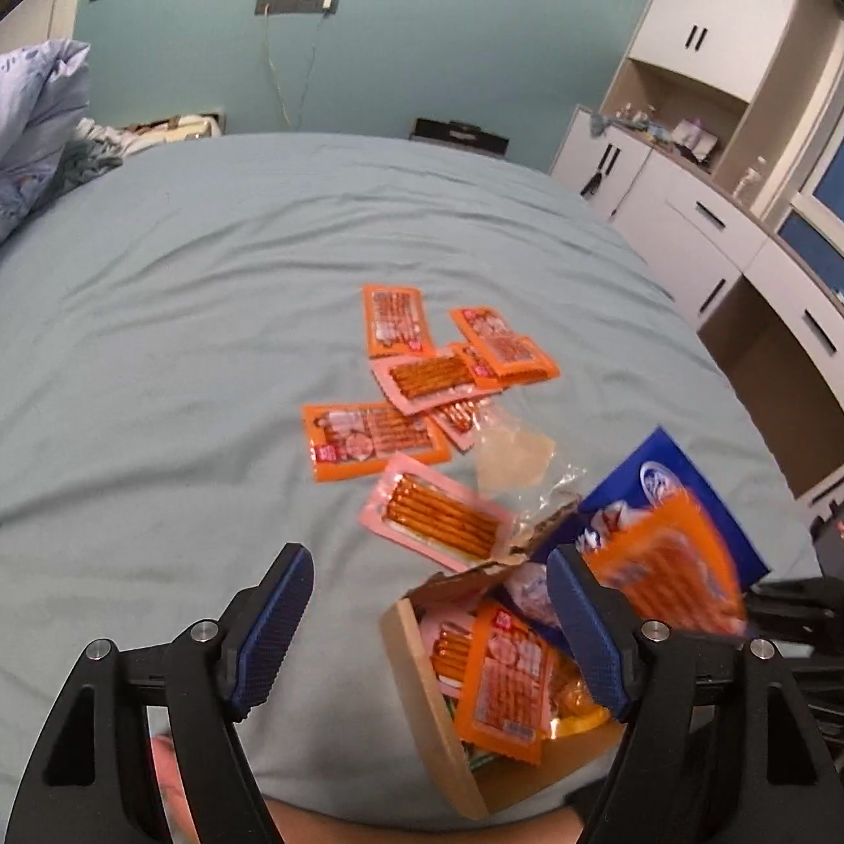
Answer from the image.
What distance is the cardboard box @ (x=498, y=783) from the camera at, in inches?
6.4 in
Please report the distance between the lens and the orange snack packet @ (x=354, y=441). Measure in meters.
0.305 m
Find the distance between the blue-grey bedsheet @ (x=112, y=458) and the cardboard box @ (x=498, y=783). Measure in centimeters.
34.0 cm
